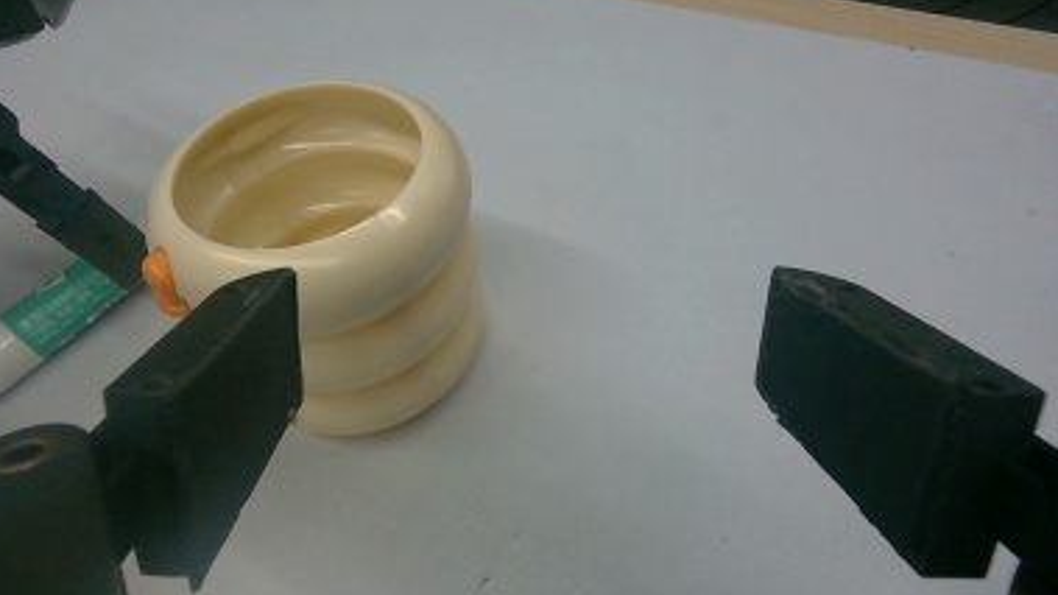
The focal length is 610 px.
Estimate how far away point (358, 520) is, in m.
0.211
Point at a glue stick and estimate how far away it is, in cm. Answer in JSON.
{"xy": [20, 339], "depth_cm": 24.9}
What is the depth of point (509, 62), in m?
0.385
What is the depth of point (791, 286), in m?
0.086
